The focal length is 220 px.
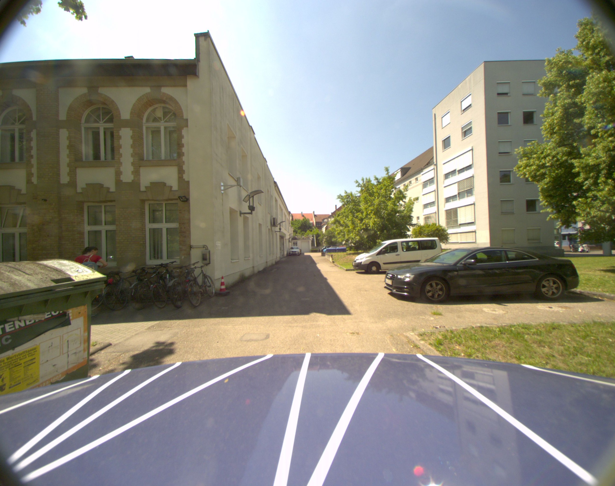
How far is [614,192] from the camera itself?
311 inches

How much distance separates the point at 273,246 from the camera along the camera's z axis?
21.6 metres

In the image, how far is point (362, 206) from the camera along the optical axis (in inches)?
903

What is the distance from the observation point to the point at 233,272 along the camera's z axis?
9.18 meters

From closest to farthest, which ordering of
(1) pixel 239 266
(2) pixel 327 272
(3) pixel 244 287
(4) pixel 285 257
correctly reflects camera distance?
(3) pixel 244 287
(1) pixel 239 266
(2) pixel 327 272
(4) pixel 285 257

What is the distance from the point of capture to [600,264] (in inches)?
531

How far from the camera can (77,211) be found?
7.36 m

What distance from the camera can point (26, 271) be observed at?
7.43 m

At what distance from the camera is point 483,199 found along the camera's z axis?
23.0 m

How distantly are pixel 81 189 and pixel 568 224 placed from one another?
67.8 feet

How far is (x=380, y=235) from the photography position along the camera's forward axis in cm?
1997

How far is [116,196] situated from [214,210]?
324cm

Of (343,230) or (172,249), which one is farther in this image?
(343,230)

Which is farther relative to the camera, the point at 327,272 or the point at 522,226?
the point at 522,226

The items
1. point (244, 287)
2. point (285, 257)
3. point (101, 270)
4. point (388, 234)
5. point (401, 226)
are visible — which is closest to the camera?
point (101, 270)

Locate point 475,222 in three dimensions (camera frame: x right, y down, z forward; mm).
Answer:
(18462, -2580, 23965)

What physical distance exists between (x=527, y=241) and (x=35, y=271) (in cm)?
3527

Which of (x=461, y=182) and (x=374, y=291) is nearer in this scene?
(x=374, y=291)

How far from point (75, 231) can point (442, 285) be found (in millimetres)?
11502

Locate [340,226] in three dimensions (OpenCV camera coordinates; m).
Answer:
(3.45, -2.11, 23.42)

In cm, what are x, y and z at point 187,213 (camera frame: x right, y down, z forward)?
(-412, -106, 731)

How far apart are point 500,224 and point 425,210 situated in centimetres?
1070

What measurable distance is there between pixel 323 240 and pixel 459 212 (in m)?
46.0
